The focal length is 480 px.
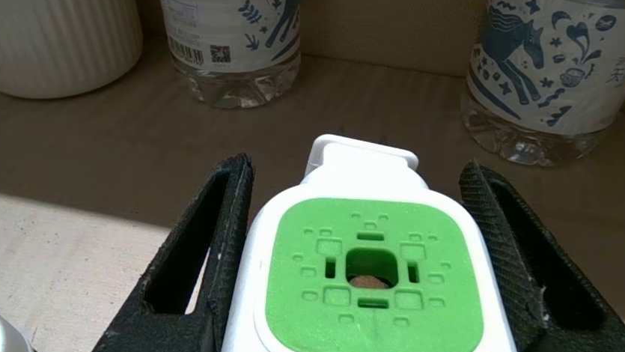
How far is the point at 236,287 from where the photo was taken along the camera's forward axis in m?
0.085

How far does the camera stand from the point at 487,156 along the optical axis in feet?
0.825

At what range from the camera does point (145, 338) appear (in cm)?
7.4

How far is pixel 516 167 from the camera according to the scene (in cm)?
24.7

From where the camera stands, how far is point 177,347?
0.236ft

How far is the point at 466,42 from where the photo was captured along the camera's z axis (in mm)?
289

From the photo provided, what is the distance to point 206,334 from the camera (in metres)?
0.076
